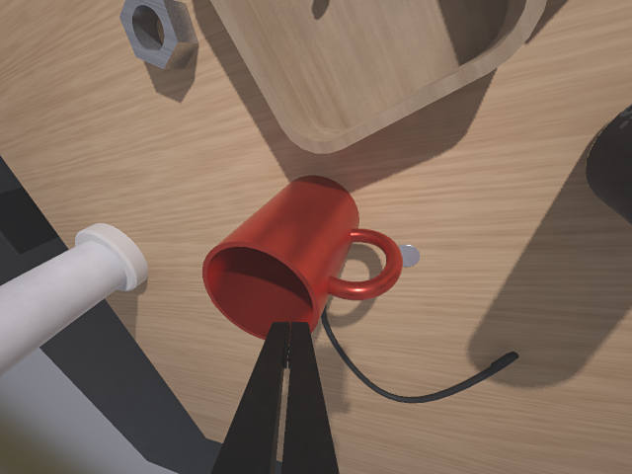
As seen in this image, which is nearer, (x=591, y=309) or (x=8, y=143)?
(x=591, y=309)

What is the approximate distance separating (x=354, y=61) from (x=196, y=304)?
319 millimetres

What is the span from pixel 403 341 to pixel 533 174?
0.580 feet

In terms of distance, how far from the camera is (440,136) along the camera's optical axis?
17.4cm

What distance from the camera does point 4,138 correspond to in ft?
1.040

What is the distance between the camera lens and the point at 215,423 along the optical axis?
1.764 ft

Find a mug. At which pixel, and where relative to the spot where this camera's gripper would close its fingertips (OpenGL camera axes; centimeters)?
(303,243), offset (0.5, 3.8, -1.4)

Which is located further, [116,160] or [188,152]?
[116,160]

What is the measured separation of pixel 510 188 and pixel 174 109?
0.250 metres

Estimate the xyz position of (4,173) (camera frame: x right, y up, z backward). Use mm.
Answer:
(-2010, 411, -1825)

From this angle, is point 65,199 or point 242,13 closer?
point 242,13

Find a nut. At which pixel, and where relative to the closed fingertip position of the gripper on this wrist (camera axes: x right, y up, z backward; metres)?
(148, 35), offset (-0.103, 0.179, -0.062)

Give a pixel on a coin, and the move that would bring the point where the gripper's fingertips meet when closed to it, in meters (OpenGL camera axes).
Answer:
(409, 254), offset (0.084, 0.028, -0.088)

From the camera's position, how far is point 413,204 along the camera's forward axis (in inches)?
7.91

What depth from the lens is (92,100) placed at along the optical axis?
0.816ft

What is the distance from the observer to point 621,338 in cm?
19.9

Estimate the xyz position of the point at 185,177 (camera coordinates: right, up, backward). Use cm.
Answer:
(-11.9, 5.4, -25.8)

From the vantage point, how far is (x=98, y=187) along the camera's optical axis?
30.5cm

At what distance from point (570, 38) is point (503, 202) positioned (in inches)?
3.40

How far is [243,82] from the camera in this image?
0.647ft
